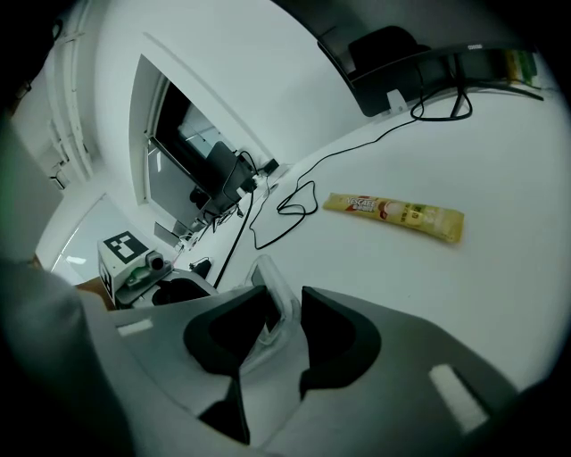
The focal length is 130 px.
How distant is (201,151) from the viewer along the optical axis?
89.5cm

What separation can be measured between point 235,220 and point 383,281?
460 millimetres

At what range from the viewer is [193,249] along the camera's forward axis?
0.765 metres

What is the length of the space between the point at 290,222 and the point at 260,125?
1.516 feet

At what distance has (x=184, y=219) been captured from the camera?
806 millimetres

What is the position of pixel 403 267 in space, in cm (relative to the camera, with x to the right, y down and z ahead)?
(8.6, 3.2, 7.7)

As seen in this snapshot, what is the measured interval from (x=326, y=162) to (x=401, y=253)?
0.265 meters

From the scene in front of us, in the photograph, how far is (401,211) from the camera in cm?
9.3

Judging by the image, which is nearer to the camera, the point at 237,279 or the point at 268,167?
the point at 237,279

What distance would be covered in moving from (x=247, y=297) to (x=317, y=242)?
0.322ft

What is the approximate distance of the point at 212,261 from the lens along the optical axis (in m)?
0.360

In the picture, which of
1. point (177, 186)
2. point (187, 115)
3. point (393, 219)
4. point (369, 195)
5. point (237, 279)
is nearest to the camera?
point (393, 219)

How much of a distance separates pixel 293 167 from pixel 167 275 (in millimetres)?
446

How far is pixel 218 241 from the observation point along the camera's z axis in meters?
0.451

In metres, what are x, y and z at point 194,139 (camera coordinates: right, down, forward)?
(-0.693, -0.648, 0.823)

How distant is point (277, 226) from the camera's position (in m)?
0.240

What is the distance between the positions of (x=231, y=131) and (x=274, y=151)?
202mm

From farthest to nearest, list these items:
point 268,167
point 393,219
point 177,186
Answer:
point 177,186 > point 268,167 > point 393,219

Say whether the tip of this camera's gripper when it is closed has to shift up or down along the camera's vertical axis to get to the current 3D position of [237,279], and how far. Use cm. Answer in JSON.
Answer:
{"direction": "down", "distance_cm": 4.0}

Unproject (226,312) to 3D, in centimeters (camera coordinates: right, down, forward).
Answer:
(-3.0, 4.6, 5.9)

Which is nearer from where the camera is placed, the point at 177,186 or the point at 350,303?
the point at 350,303

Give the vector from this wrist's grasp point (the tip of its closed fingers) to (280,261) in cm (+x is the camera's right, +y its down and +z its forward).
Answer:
(0.1, -0.4, 6.5)

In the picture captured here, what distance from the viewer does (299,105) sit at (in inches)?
14.70

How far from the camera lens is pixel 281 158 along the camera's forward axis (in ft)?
1.742

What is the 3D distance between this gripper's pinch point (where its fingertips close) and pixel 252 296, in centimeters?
2.8

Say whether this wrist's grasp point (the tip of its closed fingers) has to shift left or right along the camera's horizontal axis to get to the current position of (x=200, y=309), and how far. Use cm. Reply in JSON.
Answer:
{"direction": "left", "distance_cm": 3.8}

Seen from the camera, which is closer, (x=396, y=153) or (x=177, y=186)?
(x=396, y=153)
